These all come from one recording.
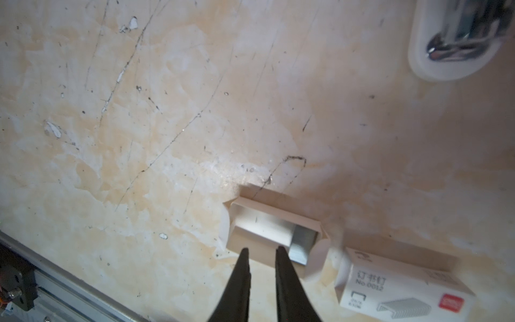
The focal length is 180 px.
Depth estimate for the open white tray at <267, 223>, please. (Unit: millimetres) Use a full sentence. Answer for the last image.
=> The open white tray at <267, 223> sits 111 millimetres from the camera.
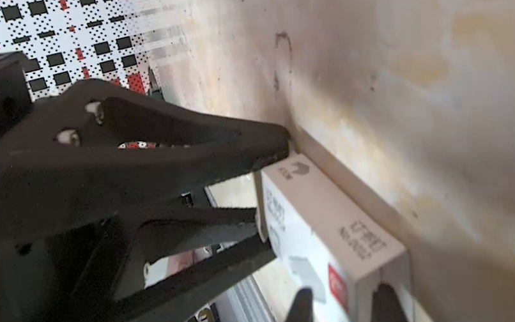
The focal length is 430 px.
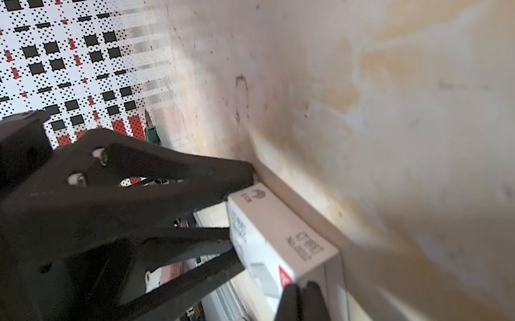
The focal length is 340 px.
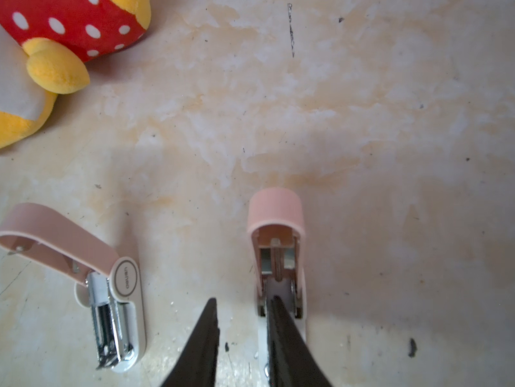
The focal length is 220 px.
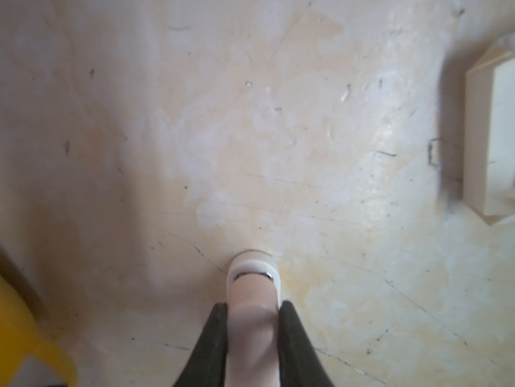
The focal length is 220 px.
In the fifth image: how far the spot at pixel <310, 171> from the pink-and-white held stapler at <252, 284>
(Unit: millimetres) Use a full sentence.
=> The distance from the spot at pixel <310, 171> to the pink-and-white held stapler at <252, 284> is 53 millimetres.
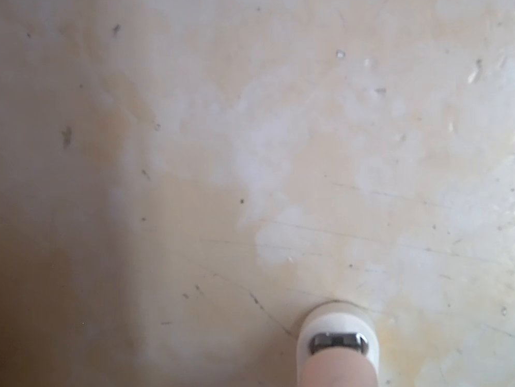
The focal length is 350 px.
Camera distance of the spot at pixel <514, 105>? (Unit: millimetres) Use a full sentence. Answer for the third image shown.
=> The spot at pixel <514, 105> appears at a camera distance of 39 millimetres.
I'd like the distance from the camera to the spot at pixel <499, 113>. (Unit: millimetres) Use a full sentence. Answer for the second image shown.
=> From the lens, the spot at pixel <499, 113> is about 57 millimetres away.
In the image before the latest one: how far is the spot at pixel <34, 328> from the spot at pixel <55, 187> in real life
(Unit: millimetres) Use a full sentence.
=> The distance of the spot at pixel <55, 187> from the spot at pixel <34, 328> is about 65 millimetres.
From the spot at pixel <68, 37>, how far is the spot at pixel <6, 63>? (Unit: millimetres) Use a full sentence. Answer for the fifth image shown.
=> Between the spot at pixel <68, 37> and the spot at pixel <6, 63>, the distance is 29 millimetres.
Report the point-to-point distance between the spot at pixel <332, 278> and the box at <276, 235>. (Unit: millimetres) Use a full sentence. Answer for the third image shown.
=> Measured point to point, the spot at pixel <332, 278> and the box at <276, 235> are 21 millimetres apart.
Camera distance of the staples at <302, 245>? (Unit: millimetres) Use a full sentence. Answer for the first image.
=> The estimated depth of the staples at <302, 245> from the camera is 107 millimetres.
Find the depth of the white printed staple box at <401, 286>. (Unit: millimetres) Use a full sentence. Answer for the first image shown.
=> The camera sees the white printed staple box at <401, 286> at a depth of 90 millimetres.
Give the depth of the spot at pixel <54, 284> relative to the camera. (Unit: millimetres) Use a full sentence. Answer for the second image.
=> The distance from the camera to the spot at pixel <54, 284> is 153 millimetres.
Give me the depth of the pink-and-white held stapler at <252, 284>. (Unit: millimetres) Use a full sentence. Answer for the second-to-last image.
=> The z-distance from the camera to the pink-and-white held stapler at <252, 284> is 92 millimetres.
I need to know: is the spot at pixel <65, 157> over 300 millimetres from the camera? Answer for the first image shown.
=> No.
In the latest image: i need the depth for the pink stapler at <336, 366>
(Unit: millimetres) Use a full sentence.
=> The range from the camera to the pink stapler at <336, 366> is 86 millimetres.
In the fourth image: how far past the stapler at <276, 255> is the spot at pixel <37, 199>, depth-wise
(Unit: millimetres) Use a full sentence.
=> The extra depth of the spot at pixel <37, 199> over the stapler at <276, 255> is 65 millimetres.
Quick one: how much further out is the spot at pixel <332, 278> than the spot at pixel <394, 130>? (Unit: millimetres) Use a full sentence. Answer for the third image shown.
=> The additional distance from the camera to the spot at pixel <332, 278>, beyond the spot at pixel <394, 130>, is 38 millimetres.
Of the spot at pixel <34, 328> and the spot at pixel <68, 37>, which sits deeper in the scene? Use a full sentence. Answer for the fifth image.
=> Between the spot at pixel <68, 37> and the spot at pixel <34, 328>, the one that lies farther from the camera is the spot at pixel <34, 328>.
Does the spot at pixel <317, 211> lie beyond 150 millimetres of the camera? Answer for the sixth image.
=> No.
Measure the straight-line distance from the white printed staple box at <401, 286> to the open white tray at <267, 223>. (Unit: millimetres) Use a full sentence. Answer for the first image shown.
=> The segment joining the white printed staple box at <401, 286> and the open white tray at <267, 223> has a length of 73 millimetres.
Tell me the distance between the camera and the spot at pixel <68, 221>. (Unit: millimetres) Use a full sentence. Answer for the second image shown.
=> The distance from the camera to the spot at pixel <68, 221> is 129 millimetres.
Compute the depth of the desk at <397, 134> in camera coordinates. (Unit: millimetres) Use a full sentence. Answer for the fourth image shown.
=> The camera sees the desk at <397, 134> at a depth of 143 millimetres.
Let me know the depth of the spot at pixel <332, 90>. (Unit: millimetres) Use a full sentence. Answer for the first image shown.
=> The spot at pixel <332, 90> has a depth from the camera of 92 millimetres.
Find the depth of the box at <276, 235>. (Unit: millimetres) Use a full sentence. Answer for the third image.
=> The box at <276, 235> appears at a camera distance of 111 millimetres.
